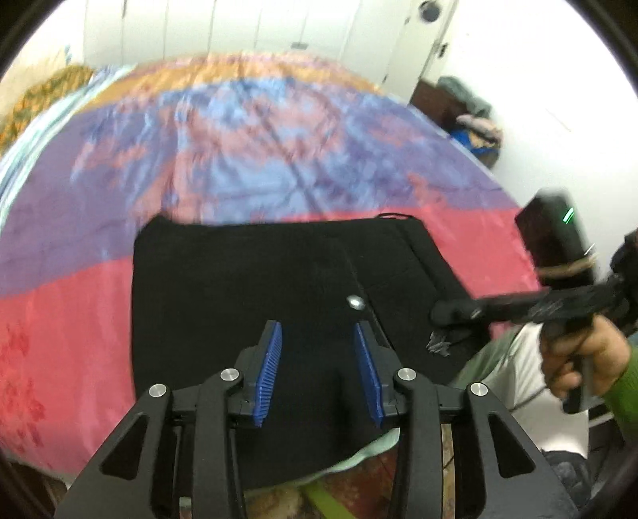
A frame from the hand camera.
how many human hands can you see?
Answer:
just one
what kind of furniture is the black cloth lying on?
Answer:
a bed
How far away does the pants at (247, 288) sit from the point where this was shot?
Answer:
18.8 cm
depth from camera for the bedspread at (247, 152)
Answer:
38.5 cm
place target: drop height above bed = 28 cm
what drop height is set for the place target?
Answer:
The drop height is set to 28 cm above the bed.
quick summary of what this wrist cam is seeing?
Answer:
A folded black garment lies on a colorful bedspread in front of the gripper, with a person's hand holding another black device on the right.
